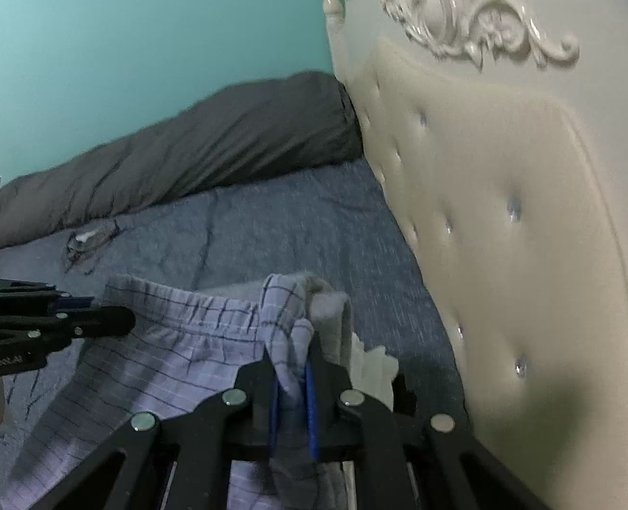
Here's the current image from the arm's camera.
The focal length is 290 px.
distance camera the spot at pixel (363, 366)
(A) 299 mm
(B) 67 mm
(C) 141 mm
Answer: (A) 299 mm
Could you tell me how far apart the spot at pixel (340, 288) and the spot at pixel (107, 169) really are?
(A) 243 mm
(B) 840 mm
(C) 556 mm
(D) 368 mm
Answer: (B) 840 mm
Tell me the distance between the camera and the spot at pixel (107, 169).
(A) 764 mm
(B) 1270 mm
Answer: (A) 764 mm
Depth check: which is nearer the camera, the spot at pixel (384, 147) or the spot at pixel (150, 118)?
(A) the spot at pixel (150, 118)
(B) the spot at pixel (384, 147)
Answer: (B) the spot at pixel (384, 147)
